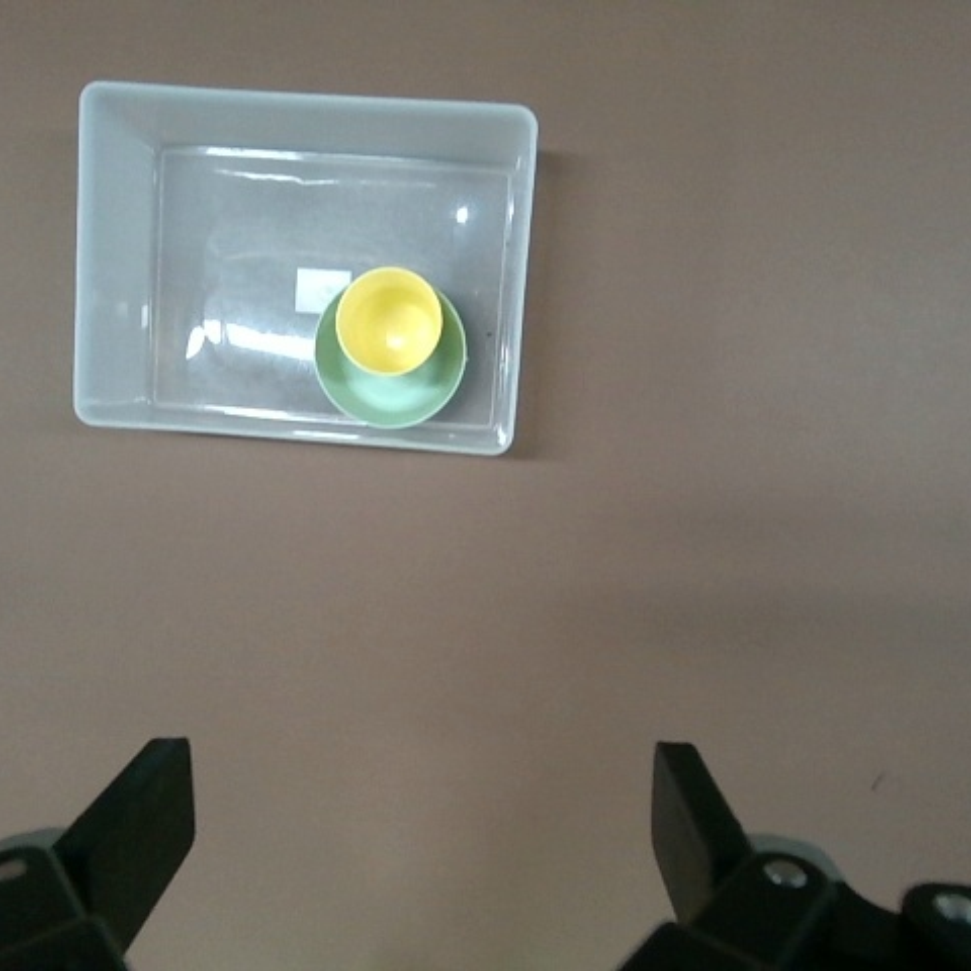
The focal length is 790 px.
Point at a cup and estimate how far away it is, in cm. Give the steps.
Position in the image: (391, 312)
Opposite edges: (389, 268), (389, 375)
Apparent size = 375 - 268 = 107 px
Actual size ≈ 7.8 cm
Depth = focal length * actual size / apparent size = 790 * 7.8 / 107 = 57.6 cm
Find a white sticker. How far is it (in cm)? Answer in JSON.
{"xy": [314, 284], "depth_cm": 64.9}
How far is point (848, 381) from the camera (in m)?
0.644
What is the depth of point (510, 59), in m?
0.625
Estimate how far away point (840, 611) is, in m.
0.665
